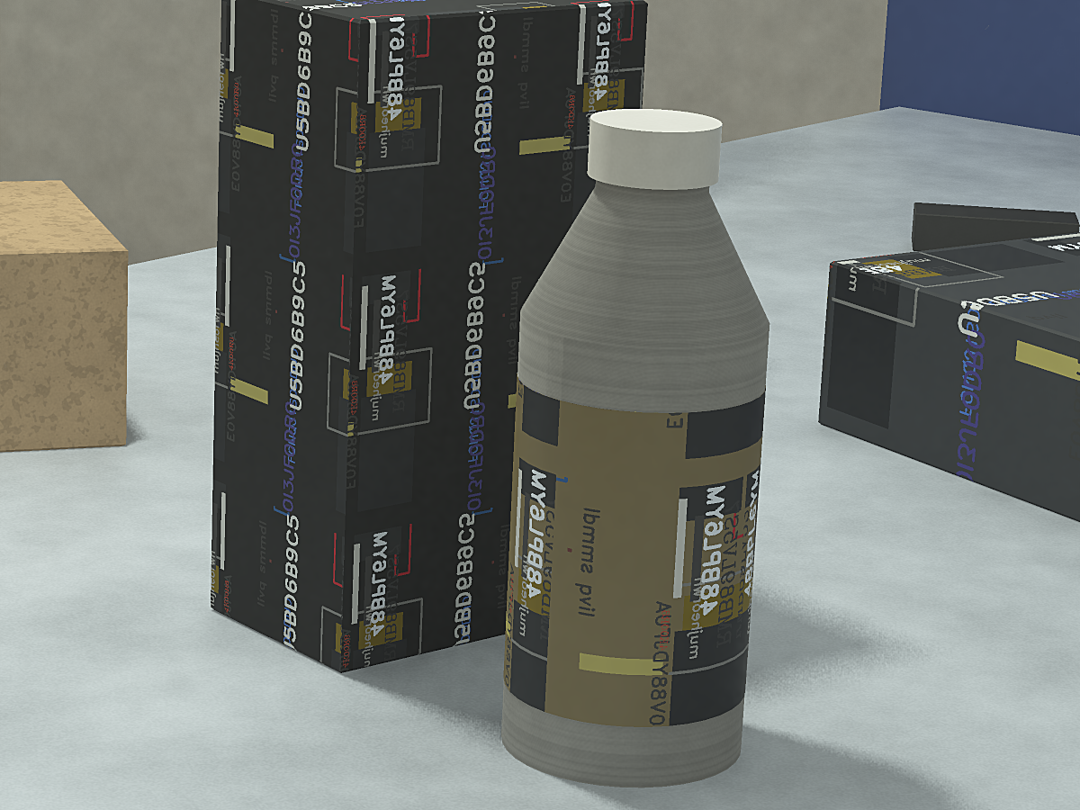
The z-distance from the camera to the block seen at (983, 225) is 50.5 inches.
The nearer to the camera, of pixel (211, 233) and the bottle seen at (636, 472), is the bottle seen at (636, 472).
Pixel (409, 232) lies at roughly 29.4 inches from the camera.
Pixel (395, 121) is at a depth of 28.9 inches.
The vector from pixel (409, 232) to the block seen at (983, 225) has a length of 22.9 inches.
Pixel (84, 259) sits 36.7 inches from the camera.
